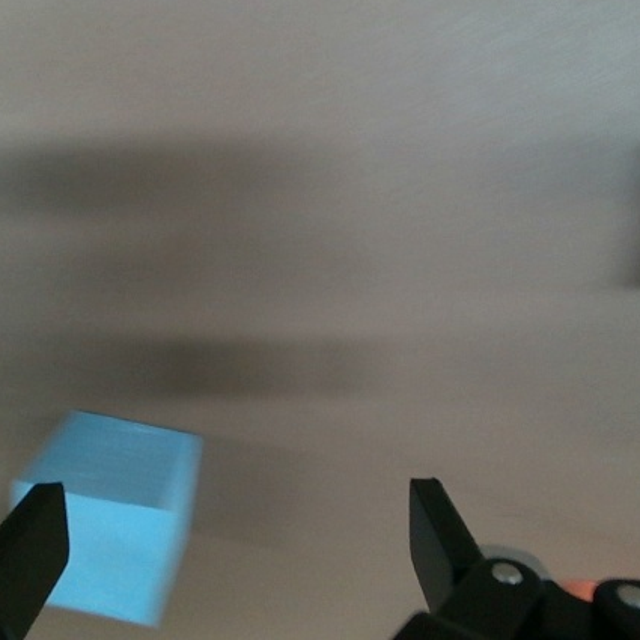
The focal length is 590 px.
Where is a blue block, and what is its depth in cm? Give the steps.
Pixel: (128, 473)
Endpoints: (79, 611), (118, 419)
Size in the image = √((118 - 79)² + (611 - 419)²) = 196 px
True size ≈ 8.2 cm
Distance = focal length · true size / size in the image = 590 · 8.2 / 196 = 24.7 cm
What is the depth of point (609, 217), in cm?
24.4
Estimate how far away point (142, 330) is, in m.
0.272
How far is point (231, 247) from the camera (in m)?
0.259
